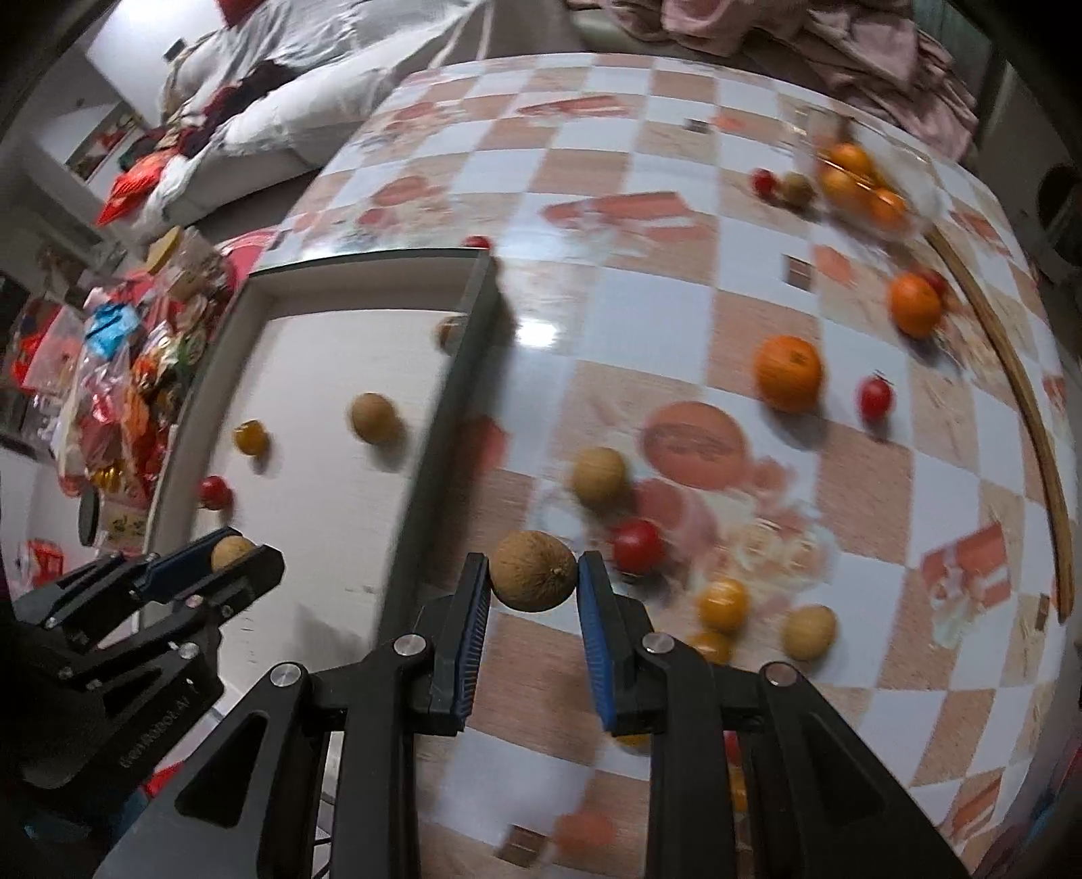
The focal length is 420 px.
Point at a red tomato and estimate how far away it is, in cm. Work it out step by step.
Pixel: (636, 538)
Opposite edges: (638, 518), (638, 574)
Size in the image = 574 − 518 = 56 px
True size ≈ 2.2 cm
Depth = focal length × true size / size in the image = 420 × 2.2 / 56 = 16.5 cm
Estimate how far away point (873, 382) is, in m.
0.152
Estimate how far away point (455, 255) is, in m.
0.201
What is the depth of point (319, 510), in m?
0.207
